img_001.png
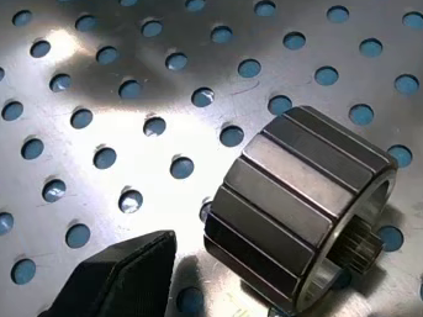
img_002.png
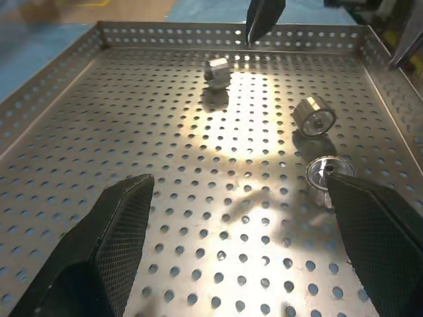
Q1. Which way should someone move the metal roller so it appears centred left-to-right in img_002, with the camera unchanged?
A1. left

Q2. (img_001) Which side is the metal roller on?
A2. right

